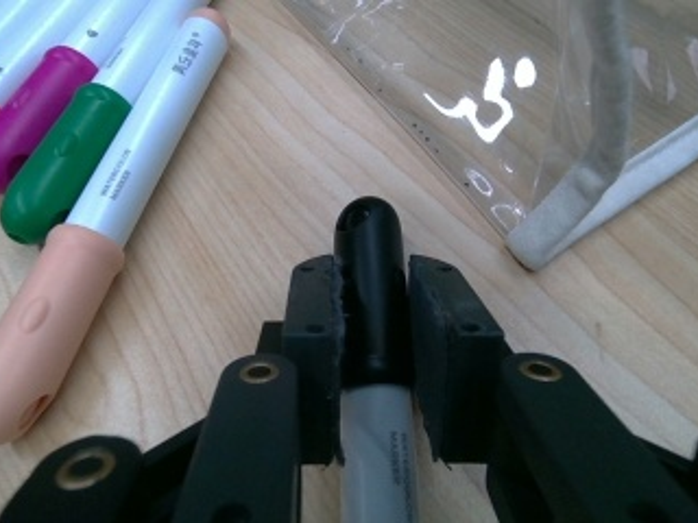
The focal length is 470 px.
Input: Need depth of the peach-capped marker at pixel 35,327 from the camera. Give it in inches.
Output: It's 3.7 in away.
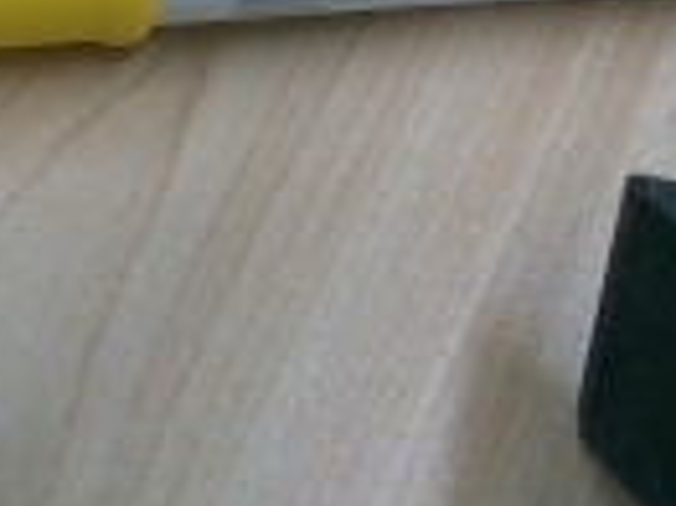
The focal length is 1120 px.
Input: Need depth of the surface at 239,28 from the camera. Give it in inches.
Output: It's 4.6 in away.
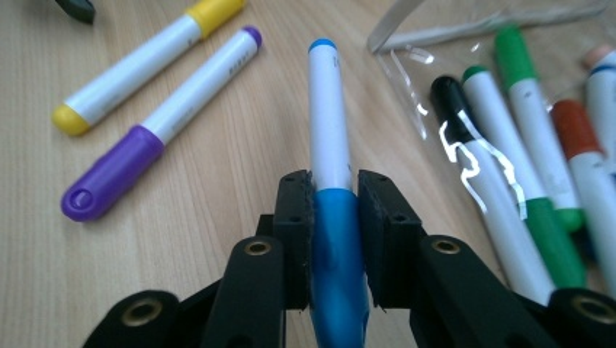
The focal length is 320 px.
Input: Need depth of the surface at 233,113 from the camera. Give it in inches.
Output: It's 6.7 in away.
